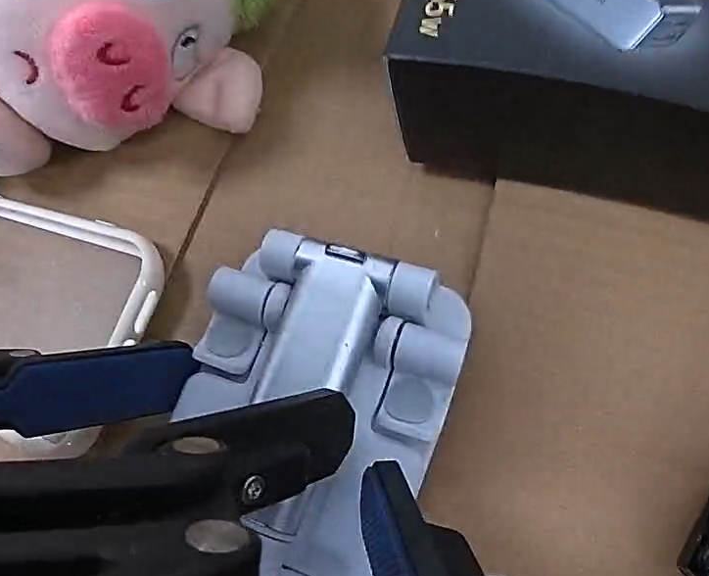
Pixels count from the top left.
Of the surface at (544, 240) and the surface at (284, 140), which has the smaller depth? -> The surface at (544, 240)
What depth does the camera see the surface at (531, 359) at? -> Approx. 145mm
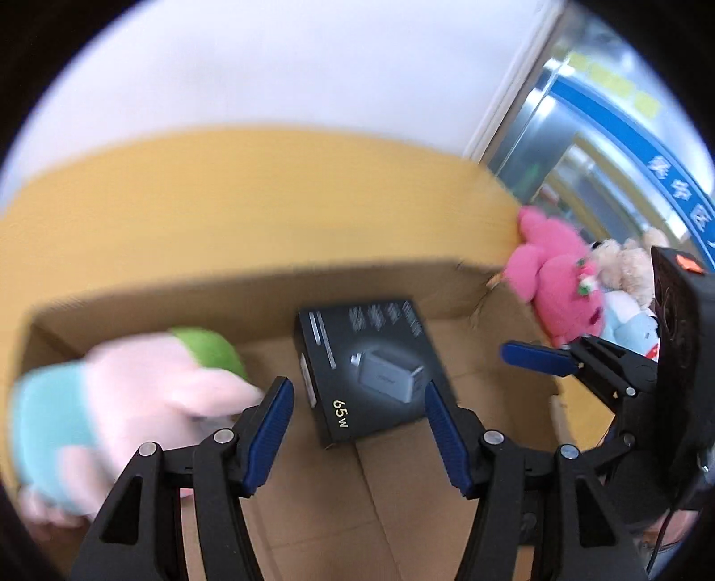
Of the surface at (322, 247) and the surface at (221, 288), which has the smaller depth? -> The surface at (221, 288)
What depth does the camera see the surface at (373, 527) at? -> Approx. 161mm
